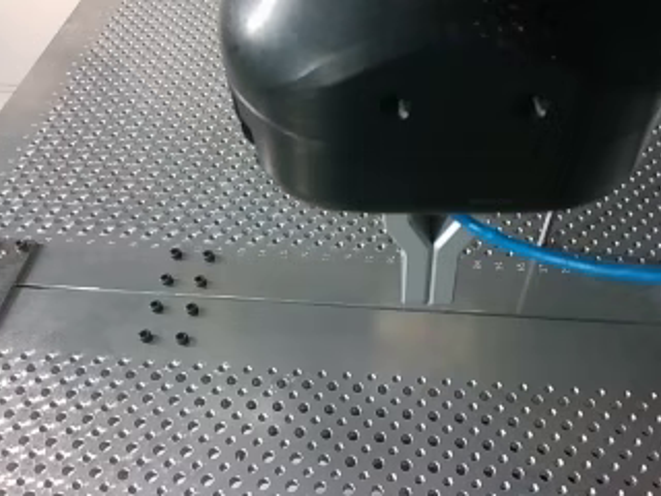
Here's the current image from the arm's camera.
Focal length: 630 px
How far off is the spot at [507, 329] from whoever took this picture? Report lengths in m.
0.518 meters.
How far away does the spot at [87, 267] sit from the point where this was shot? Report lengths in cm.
58.5 centimeters.
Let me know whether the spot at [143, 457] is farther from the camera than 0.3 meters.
Yes.
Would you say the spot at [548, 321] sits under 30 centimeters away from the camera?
No.
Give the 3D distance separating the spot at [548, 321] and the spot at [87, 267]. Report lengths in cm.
41.1 centimeters.
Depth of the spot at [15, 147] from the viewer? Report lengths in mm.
702 millimeters.
